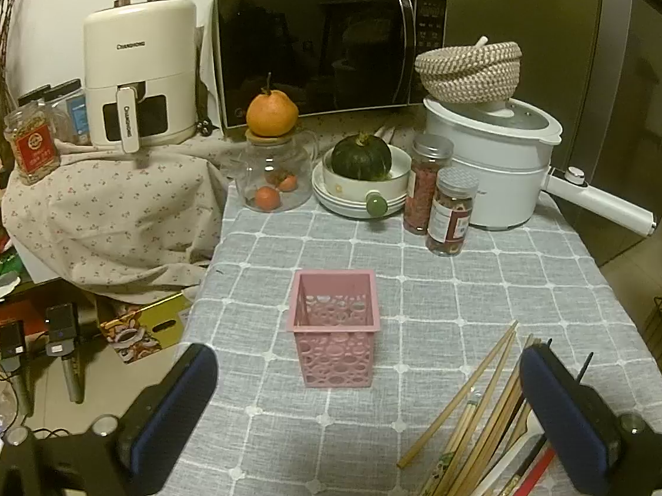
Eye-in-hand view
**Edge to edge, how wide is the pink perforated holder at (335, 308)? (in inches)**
2.9 inches

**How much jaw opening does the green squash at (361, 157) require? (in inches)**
3.8 inches

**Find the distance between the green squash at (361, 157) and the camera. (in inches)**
21.8 inches

